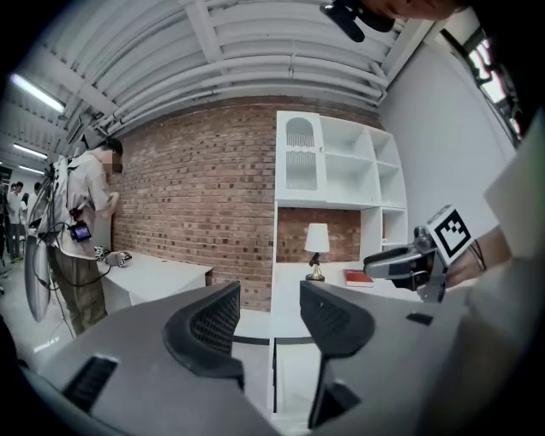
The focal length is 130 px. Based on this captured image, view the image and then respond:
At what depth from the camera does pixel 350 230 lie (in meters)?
1.027

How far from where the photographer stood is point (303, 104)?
1.126 metres

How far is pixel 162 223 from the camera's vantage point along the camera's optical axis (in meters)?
1.065

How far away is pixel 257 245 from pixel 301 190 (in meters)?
0.571

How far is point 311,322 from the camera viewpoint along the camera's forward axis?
9.2 cm

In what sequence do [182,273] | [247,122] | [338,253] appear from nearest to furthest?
[182,273] → [338,253] → [247,122]

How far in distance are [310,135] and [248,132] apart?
26.02 inches

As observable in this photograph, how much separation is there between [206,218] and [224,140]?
2.487ft

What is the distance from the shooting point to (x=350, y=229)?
102.7 centimetres

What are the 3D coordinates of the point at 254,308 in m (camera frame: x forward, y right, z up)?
(1.004, -0.154, -0.805)

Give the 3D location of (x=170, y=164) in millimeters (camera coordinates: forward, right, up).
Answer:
(1104, -1083, 564)

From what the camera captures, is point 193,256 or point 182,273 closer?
point 182,273

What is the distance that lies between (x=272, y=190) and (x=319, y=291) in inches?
39.87

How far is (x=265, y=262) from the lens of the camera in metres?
1.028

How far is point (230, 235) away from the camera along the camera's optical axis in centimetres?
104.4

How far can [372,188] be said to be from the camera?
78.6cm

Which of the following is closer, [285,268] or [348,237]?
[285,268]
